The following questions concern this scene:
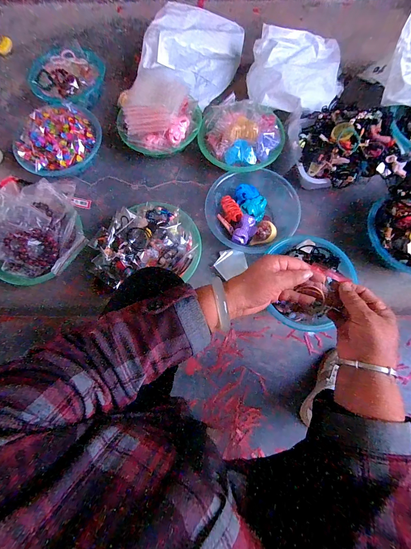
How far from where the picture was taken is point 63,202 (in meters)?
0.61

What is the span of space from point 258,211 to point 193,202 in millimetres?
191

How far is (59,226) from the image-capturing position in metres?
0.60

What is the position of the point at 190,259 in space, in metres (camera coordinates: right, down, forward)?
(-0.035, -0.035, 0.572)

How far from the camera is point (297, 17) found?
3.163 ft

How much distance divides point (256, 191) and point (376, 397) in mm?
545

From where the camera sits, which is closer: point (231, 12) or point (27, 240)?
point (27, 240)

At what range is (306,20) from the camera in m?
0.96

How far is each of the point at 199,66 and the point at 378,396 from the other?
1.00m

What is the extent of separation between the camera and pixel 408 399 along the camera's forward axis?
0.75m

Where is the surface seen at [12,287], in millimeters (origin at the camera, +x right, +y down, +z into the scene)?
(-485, 33, 613)

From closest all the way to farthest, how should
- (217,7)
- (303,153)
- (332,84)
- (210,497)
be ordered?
1. (210,497)
2. (303,153)
3. (332,84)
4. (217,7)

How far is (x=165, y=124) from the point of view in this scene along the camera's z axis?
65.1 centimetres

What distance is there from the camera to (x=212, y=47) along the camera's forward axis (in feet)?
2.53

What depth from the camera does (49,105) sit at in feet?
2.29

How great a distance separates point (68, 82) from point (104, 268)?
611mm

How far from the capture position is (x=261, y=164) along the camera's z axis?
2.178 ft

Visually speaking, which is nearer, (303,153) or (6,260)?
(6,260)

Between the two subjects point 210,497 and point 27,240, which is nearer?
point 210,497

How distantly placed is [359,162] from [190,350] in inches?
24.70

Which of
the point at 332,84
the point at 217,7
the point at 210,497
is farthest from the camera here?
the point at 217,7

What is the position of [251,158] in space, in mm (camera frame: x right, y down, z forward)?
(124, -311, 660)

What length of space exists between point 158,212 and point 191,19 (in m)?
0.71
